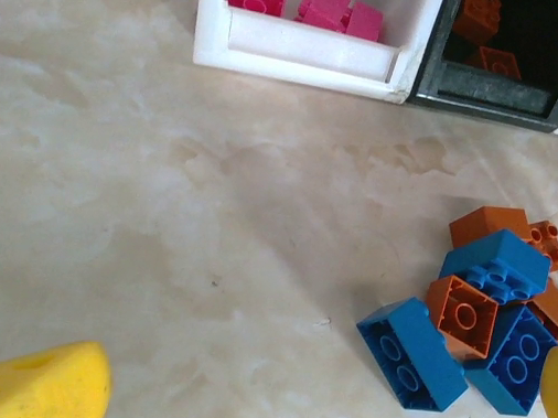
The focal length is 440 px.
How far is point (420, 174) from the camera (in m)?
0.274
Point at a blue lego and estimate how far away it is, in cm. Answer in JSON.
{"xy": [426, 381], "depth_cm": 18.9}
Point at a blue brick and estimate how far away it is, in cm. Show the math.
Pixel: (500, 265)
Edges: (460, 247), (545, 285)
Size in pixels = sqrt((545 - 460)^2 + (285 - 247)^2) = 93 px
Physical size ≈ 4.7 cm
Depth = focal length * physical size / size in pixels = 440 * 4.7 / 93 = 22.2 cm
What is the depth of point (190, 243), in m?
0.204
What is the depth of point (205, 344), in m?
0.190
